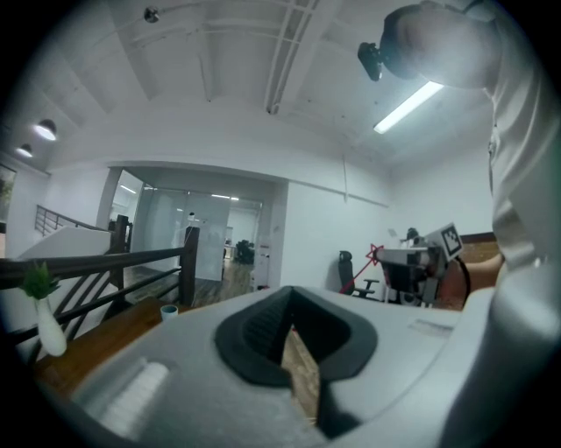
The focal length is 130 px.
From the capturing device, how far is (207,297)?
89.11 inches

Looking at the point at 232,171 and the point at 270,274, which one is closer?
the point at 232,171

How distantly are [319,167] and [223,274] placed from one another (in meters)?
4.01

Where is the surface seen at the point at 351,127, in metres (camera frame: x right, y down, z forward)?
(1.320, -1.966, 2.214)

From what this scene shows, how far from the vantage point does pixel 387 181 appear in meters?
2.81

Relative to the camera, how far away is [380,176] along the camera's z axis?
2.75m

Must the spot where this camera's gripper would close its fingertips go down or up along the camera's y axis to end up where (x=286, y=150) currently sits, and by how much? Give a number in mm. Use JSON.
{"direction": "up", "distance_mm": 1299}

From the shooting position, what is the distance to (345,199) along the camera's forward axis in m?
2.36

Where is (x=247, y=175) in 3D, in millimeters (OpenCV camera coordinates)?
(-640, -761, 2021)

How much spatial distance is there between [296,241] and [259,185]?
275.8 centimetres

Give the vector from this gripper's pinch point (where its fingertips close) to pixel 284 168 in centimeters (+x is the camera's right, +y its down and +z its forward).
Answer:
(-5.0, -92.9, 193.7)

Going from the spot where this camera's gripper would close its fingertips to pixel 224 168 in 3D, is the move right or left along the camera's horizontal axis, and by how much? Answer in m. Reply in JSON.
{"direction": "left", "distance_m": 0.957}

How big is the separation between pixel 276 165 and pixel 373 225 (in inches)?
90.43

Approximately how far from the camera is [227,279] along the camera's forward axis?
3638 mm

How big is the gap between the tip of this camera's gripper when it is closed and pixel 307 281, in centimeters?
209.9

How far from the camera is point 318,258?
2078mm

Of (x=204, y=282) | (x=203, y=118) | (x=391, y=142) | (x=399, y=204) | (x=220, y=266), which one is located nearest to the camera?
(x=203, y=118)

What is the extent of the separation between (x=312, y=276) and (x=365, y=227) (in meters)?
1.47

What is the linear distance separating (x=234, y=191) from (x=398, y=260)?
4.20m

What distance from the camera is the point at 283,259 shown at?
192.3 centimetres

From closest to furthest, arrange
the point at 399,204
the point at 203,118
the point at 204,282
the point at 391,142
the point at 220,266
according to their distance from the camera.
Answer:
1. the point at 203,118
2. the point at 391,142
3. the point at 399,204
4. the point at 204,282
5. the point at 220,266

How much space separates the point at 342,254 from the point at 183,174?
4.81m

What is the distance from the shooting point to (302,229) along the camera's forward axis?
2060 mm

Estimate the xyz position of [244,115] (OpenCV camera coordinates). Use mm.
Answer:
(-773, -1975, 1964)

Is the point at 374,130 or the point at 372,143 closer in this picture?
the point at 374,130

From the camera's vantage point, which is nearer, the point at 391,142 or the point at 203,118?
the point at 203,118

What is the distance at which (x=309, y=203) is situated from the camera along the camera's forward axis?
214.6 cm
